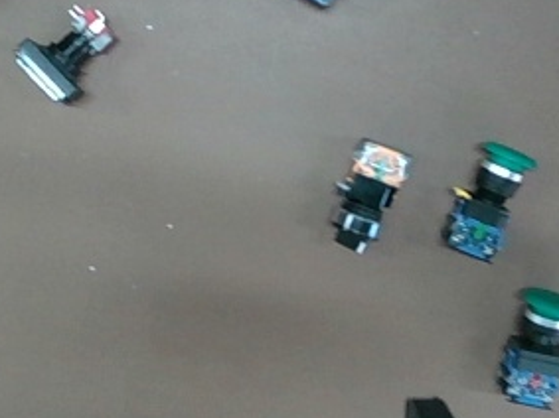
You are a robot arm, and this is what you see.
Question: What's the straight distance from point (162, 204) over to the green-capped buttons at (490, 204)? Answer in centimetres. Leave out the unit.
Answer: 23

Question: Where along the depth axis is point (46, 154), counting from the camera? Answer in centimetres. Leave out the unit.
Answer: 55

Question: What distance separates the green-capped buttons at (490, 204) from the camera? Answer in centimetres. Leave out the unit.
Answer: 54

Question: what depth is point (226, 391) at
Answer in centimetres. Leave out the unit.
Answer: 59

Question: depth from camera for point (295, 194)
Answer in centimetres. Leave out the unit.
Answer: 56

